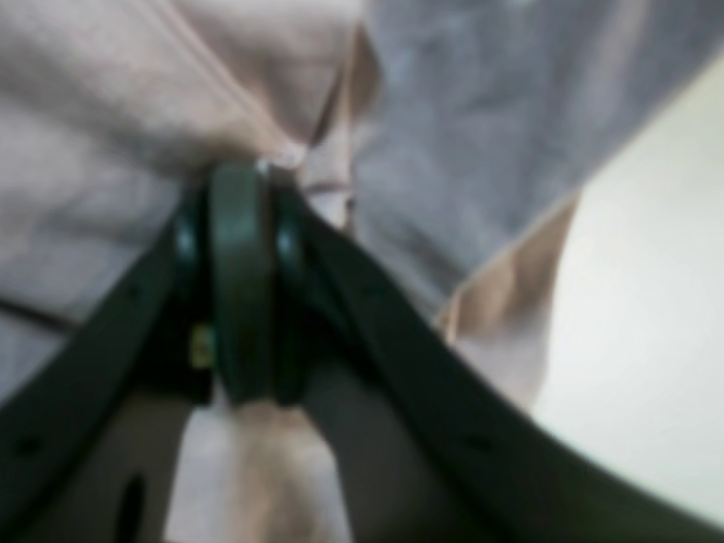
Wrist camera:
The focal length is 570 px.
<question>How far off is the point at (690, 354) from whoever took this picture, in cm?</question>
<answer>It's roughly 16.3cm from the lens.</answer>
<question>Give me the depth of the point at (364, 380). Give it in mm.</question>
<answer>I'd say 76mm.</answer>
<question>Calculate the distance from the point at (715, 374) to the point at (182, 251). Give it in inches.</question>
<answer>Roughly 5.7in in a straight line.</answer>
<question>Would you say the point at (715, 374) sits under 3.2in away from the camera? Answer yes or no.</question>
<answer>No.</answer>
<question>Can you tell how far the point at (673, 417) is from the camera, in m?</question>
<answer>0.167m, roughly.</answer>
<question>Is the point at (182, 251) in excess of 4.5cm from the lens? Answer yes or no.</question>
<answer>Yes.</answer>
